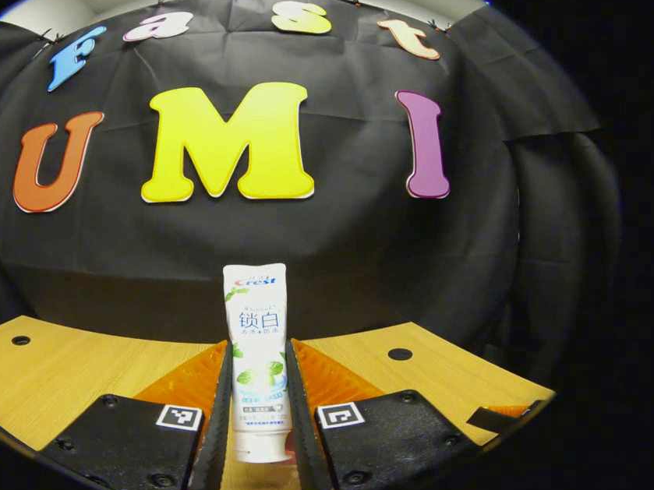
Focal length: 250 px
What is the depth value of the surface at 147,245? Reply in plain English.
Seen from the camera, the surface at 147,245 lies at a depth of 37 cm.

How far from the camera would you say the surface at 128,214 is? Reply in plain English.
From where the picture was taken, the surface at 128,214 is about 35 cm away.

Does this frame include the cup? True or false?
false

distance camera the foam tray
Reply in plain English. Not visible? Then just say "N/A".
N/A

